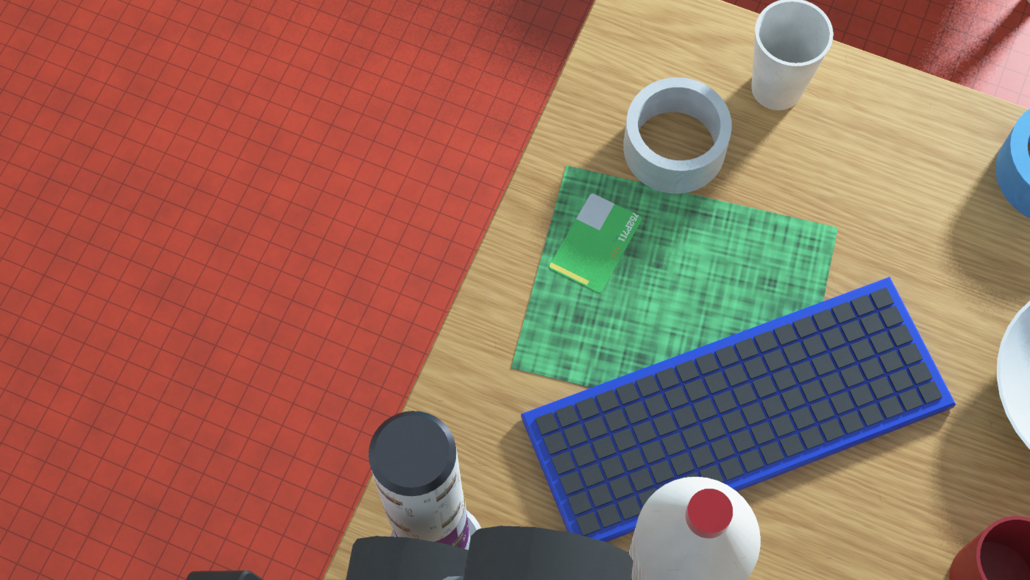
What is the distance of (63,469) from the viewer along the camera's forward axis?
198.4cm

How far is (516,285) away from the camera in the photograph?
1.420 metres

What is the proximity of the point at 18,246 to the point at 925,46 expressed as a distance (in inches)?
50.80

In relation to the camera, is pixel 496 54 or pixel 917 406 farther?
pixel 496 54

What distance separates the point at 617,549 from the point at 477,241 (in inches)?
48.75

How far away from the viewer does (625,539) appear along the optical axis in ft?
4.368

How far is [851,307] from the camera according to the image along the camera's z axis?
1395mm

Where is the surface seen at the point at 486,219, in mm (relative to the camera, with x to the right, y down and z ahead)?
(-38, -95, 2113)

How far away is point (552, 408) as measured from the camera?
1.361 metres

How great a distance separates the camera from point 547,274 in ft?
4.667

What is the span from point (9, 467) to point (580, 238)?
3.071ft

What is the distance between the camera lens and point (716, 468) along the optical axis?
4.386ft

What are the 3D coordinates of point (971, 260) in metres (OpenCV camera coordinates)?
(0.418, -0.027, 1.427)

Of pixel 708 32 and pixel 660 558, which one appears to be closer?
pixel 660 558

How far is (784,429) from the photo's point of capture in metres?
1.350

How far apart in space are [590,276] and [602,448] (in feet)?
0.551
